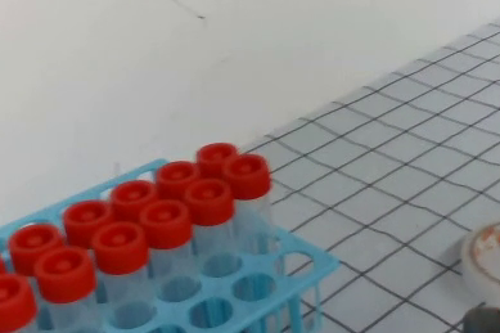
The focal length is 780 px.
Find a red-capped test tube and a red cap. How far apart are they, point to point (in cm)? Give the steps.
Red-capped test tube: pixel (3, 304), depth ≈ 38.9 cm
Red cap: pixel (66, 273), depth ≈ 40.8 cm
Gap in the image plane ≈ 2.8 cm
Depth gap = 40.8 − 38.9 = 1.9 cm
Total distance = √(gap in the image plane² + depth gap²) = √(2.8² + 1.9²) = 3.4 cm
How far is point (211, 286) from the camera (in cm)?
48.5
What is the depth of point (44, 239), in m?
0.444
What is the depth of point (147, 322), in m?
0.460
